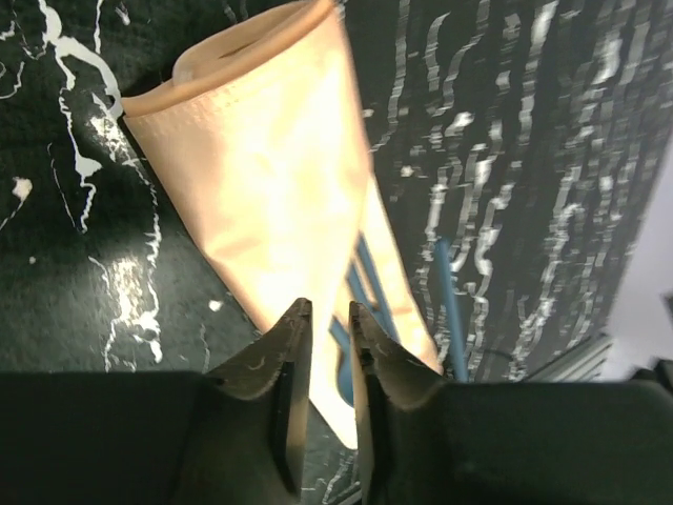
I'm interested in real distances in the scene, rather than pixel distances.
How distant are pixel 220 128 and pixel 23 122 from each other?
0.06 metres

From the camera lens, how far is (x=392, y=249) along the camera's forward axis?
0.786ft

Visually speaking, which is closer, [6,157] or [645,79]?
[6,157]

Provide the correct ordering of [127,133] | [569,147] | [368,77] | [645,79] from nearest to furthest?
[127,133] → [368,77] → [569,147] → [645,79]

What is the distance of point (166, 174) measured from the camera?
0.15 metres

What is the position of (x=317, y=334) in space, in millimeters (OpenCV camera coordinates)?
(-11, 40, 213)

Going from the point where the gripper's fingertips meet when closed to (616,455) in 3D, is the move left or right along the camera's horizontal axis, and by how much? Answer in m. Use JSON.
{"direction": "right", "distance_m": 0.023}

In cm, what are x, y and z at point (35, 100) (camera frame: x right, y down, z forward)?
(-9.9, -5.1, 13.2)

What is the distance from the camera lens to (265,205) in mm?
171

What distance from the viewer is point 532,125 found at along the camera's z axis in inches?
12.58

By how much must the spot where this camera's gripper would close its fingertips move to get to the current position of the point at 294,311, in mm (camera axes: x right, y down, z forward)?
(-11, -2, -22)

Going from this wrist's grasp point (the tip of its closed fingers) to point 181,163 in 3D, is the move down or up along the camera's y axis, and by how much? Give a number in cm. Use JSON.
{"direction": "up", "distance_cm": 5.2}

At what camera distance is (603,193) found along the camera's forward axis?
0.45 m

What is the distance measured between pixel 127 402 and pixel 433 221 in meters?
0.27

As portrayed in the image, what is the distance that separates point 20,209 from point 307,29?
11.7 centimetres

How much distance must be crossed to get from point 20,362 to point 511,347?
42.2 centimetres

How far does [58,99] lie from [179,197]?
0.05 meters

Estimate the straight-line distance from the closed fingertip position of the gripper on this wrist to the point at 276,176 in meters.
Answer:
0.06

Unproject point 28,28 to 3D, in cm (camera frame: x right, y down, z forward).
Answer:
(-9.6, -7.0, 12.6)

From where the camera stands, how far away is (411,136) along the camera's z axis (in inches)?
9.54

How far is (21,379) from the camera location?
0.03 meters

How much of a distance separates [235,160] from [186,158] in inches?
0.68

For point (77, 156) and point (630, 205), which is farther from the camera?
point (630, 205)

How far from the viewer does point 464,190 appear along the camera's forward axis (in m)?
0.29

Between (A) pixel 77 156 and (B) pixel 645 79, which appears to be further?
(B) pixel 645 79

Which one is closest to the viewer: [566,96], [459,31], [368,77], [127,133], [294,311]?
[294,311]

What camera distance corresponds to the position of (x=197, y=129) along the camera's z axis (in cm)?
13.8
